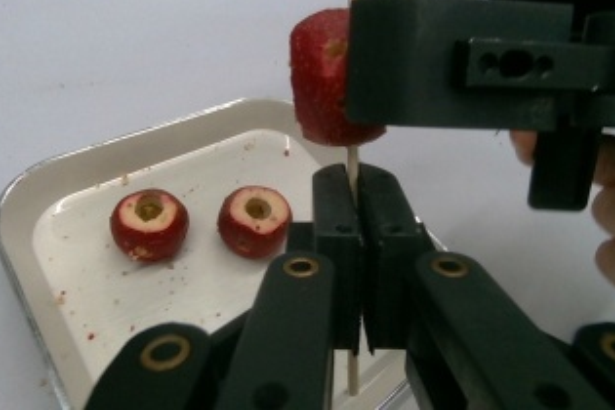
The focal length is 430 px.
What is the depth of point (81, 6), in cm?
27.6
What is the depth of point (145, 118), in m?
0.226
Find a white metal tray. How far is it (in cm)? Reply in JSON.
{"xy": [94, 297], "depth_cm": 15.7}
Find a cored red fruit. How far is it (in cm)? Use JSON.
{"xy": [256, 213], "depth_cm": 18.4}
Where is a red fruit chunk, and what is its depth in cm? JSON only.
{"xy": [319, 38], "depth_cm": 7.6}
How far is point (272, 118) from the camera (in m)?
0.235
